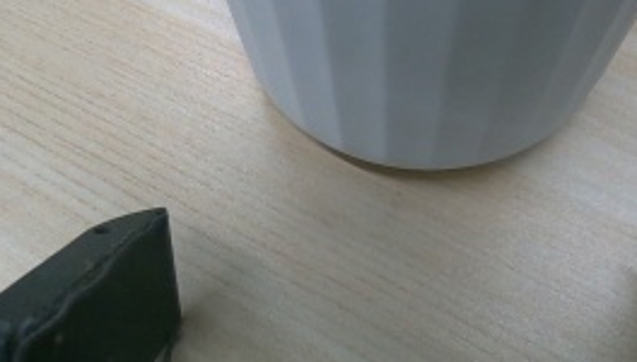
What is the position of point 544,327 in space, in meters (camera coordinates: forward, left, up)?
(0.094, -0.042, -0.028)

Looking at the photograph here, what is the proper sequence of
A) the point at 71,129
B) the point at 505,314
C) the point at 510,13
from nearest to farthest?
the point at 510,13 → the point at 505,314 → the point at 71,129

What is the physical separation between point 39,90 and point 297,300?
82mm

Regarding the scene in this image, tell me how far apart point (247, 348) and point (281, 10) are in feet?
0.20

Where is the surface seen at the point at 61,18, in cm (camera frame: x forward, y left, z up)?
(14.5, 6.5, 4.2)

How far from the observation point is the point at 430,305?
3.87 inches

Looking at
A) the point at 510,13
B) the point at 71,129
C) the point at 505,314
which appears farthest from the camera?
the point at 71,129

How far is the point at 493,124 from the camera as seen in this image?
90mm

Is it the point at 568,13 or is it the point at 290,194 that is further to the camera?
the point at 290,194

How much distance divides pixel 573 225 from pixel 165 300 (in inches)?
3.08

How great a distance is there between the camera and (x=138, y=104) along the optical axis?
0.13 m

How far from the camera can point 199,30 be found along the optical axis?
138 mm

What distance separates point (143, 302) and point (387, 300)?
45 millimetres

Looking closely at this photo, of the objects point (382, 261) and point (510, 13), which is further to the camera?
point (382, 261)

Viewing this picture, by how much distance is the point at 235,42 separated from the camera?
0.14m

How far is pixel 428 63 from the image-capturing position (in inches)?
3.02

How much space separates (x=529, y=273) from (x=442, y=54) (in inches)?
1.96

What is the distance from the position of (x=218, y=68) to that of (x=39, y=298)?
8.3cm

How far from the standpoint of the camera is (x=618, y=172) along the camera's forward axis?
4.19 inches

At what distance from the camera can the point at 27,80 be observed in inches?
5.34

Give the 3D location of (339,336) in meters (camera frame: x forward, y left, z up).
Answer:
(0.098, -0.004, -0.029)

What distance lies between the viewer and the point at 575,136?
112 mm

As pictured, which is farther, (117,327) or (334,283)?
(334,283)
